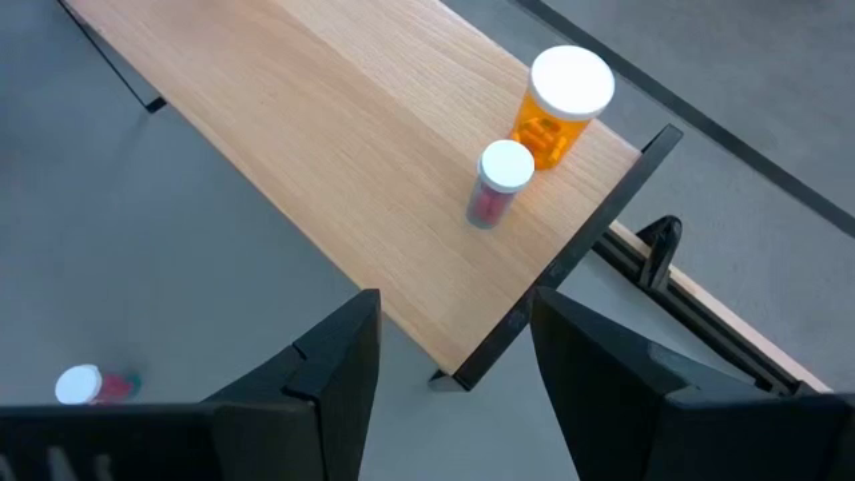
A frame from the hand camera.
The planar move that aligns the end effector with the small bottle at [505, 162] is 0.029 m to the right and 0.016 m up.
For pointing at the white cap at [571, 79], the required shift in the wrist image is up.
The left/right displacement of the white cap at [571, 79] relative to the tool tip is 0.066 m to the right.
